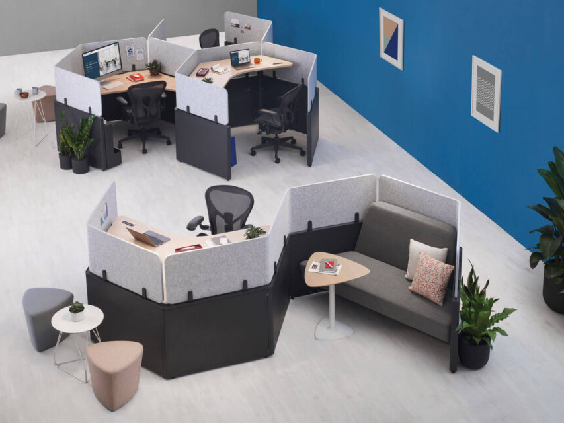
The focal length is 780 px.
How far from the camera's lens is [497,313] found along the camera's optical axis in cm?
567

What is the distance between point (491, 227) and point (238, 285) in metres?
3.11

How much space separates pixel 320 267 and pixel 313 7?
598 cm

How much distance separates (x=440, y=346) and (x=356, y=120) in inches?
187

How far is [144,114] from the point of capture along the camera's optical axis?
9.19 m

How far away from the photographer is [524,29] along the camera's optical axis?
6.88 m

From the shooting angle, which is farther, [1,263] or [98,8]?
[98,8]

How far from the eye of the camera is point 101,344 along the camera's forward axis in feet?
18.2

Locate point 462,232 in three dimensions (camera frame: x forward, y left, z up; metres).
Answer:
(7.61, -1.75, -0.20)

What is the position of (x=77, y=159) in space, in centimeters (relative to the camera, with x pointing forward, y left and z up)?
(881, 231, 59)

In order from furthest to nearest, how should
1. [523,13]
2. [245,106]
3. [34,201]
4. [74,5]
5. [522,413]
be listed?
[74,5] → [245,106] → [34,201] → [523,13] → [522,413]

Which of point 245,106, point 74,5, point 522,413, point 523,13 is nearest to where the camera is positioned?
point 522,413

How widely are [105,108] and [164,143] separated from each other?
1.03 meters

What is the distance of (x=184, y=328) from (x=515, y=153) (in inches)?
141

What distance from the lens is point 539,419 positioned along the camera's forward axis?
17.6 feet

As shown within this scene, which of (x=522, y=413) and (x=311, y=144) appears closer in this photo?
(x=522, y=413)

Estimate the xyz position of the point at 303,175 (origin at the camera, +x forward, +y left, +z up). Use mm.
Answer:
(8878, -247, 409)

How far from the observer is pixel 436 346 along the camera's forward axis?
20.0 ft

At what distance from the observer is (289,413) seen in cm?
544

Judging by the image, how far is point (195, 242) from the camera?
6067mm

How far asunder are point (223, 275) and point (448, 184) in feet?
12.3

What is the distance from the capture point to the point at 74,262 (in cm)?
718

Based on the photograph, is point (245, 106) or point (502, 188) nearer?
point (502, 188)
